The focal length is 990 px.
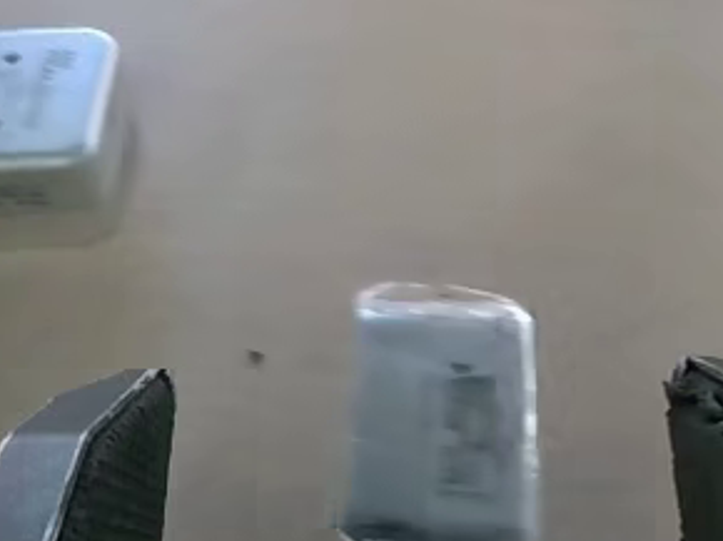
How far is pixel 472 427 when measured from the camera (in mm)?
127

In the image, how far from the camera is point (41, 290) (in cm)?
17.8

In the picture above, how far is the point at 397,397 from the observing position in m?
0.130

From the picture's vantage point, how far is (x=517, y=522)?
0.116 m

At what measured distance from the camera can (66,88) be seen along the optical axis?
18.9 cm

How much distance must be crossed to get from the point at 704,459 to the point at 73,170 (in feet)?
0.420

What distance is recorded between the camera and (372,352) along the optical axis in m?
0.134

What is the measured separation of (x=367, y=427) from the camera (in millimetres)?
127

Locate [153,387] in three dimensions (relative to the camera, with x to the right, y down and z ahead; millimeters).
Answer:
(-21, 12, 97)

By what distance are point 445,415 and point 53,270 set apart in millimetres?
88

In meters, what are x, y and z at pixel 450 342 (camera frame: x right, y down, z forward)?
(0.012, 0.010, 0.135)

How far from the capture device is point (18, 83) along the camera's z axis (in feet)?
0.620

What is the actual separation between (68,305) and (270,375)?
42mm

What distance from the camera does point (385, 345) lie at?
0.443ft

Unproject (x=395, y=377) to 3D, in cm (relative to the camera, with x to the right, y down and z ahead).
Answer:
(0.4, 1.4, 13.2)
